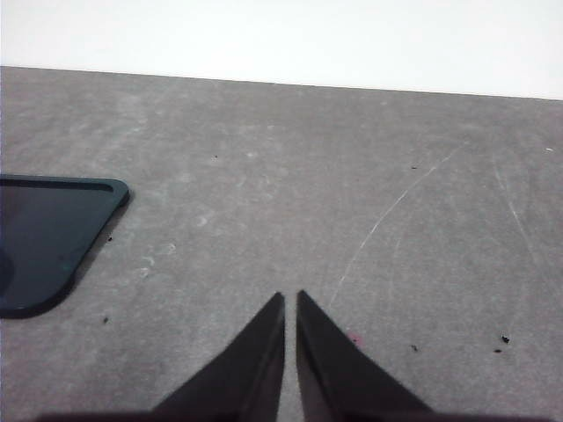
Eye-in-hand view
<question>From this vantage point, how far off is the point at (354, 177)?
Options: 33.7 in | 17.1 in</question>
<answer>17.1 in</answer>
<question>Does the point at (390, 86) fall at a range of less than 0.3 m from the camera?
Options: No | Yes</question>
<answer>No</answer>
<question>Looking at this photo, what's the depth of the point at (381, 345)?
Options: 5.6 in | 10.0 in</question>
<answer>10.0 in</answer>
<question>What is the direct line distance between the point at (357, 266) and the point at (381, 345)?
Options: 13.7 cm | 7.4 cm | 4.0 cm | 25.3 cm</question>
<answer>7.4 cm</answer>
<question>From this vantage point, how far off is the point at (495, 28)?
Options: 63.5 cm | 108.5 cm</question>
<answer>63.5 cm</answer>
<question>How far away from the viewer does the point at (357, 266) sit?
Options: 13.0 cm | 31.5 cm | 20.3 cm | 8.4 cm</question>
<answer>31.5 cm</answer>
